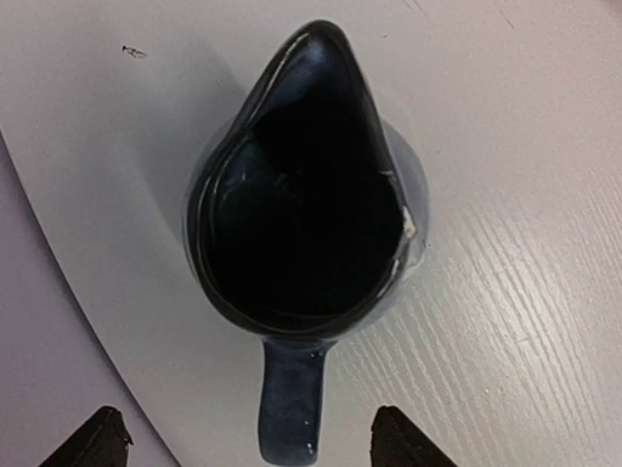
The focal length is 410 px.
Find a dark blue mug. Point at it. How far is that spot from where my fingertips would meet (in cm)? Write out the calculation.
Where the fingertips would meet: at (250, 430), depth ≈ 9.3 cm
Dark blue mug: at (340, 248), depth ≈ 9.3 cm
Forward = object depth - fingertip depth = 9.3 - 9.3 = 0.0 cm
Right of the fingertips ≈ 2.1 cm
Down from the fingertips ≈ -4.5 cm
Straight-line distance = √(forward² + right² + down²) = √(0.0² + 2.1² + (-4.5)²) = 5.0 cm
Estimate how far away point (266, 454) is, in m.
0.099
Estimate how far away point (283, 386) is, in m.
0.099
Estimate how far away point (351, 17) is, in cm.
16.9
